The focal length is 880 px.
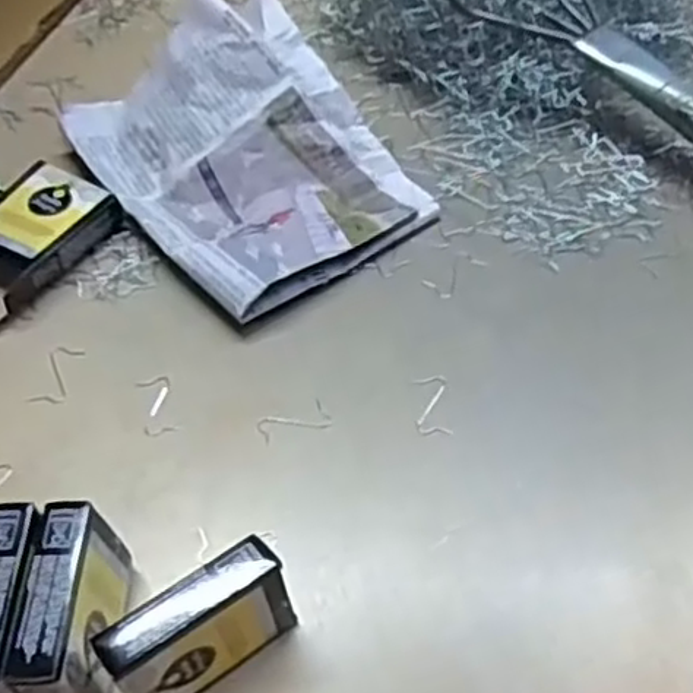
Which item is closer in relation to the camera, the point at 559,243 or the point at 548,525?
the point at 548,525

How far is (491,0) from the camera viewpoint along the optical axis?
1.866ft

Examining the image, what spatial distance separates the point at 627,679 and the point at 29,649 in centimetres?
23.7

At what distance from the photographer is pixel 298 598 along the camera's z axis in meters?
0.380

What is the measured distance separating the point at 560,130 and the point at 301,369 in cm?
23.6

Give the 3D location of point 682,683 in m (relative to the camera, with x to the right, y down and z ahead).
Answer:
(0.142, 0.142, 0.349)

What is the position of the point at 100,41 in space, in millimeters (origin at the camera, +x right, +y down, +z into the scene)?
(-163, -200, 644)

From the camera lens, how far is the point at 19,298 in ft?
1.597

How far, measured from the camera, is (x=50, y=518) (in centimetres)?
34.8

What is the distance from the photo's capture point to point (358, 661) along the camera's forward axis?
362 mm

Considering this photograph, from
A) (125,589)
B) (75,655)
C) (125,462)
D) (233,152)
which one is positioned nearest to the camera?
(75,655)

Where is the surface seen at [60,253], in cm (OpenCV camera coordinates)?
(-15.1, -4.7, 49.7)

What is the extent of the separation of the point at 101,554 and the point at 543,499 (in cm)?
19.6

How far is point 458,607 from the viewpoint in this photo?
1.221ft

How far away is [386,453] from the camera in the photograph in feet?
1.396

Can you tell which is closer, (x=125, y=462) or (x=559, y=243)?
(x=125, y=462)

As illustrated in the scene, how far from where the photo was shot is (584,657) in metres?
0.358

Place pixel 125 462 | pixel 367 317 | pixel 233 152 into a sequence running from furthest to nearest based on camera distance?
pixel 233 152 → pixel 367 317 → pixel 125 462

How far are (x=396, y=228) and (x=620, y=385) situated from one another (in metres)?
0.152

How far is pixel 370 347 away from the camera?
0.465m

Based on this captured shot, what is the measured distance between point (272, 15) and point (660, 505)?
36.4 cm

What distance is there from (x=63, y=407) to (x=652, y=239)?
0.333 metres
